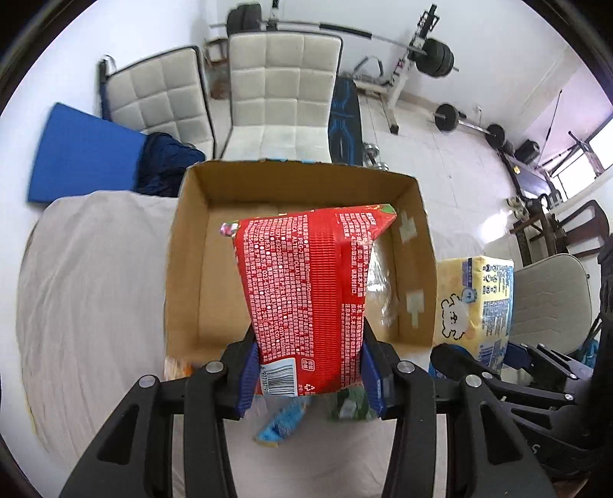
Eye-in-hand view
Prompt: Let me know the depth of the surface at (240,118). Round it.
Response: ~0.69 m

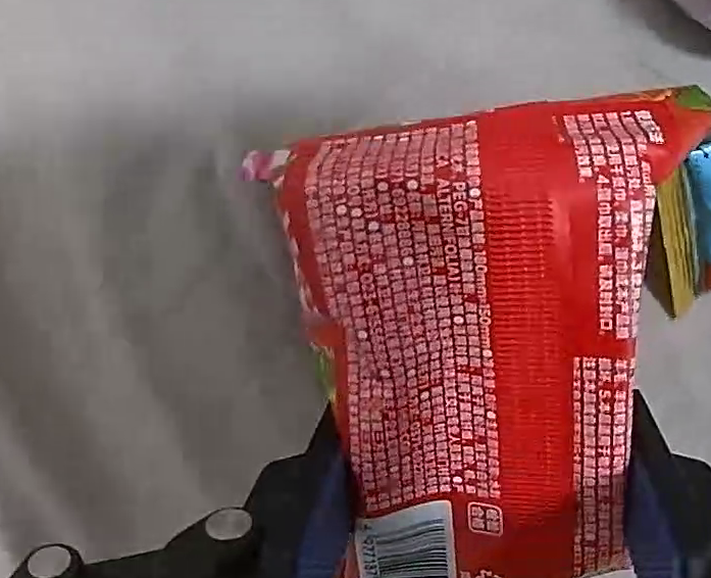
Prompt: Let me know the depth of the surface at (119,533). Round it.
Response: ~0.18 m

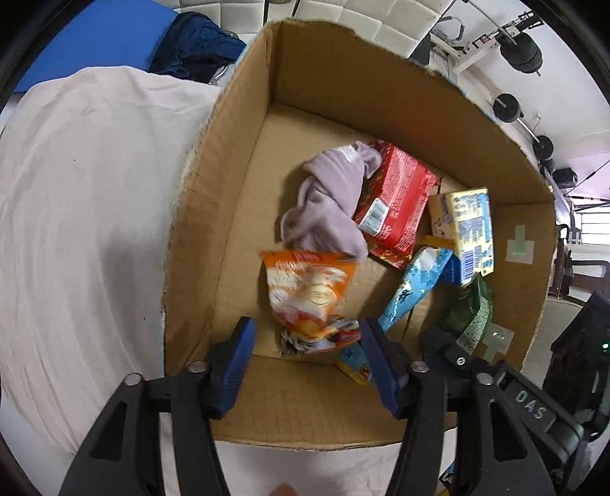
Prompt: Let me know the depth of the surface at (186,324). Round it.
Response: ~0.12 m

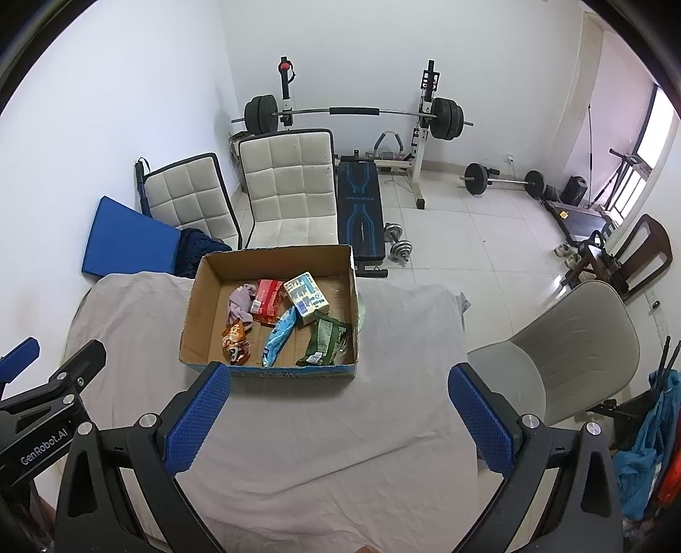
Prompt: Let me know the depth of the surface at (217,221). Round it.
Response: ~1.02 m

